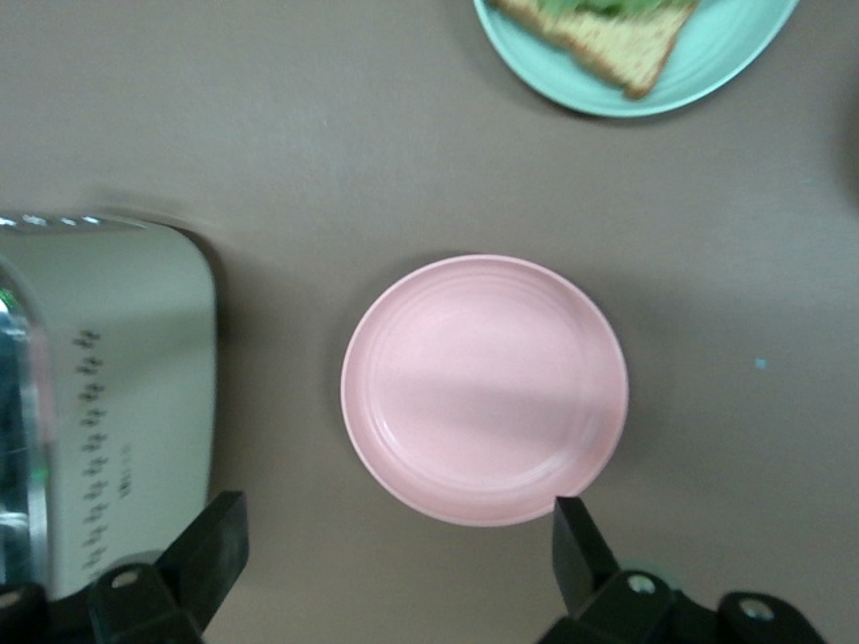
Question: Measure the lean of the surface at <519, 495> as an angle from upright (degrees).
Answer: 67

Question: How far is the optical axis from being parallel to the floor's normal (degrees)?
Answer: 12

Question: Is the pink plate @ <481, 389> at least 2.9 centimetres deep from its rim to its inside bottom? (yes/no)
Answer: no

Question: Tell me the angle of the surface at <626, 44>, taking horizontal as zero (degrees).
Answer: 4

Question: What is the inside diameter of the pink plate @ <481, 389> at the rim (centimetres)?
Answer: 19.2

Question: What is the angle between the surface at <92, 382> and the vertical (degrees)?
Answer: 2

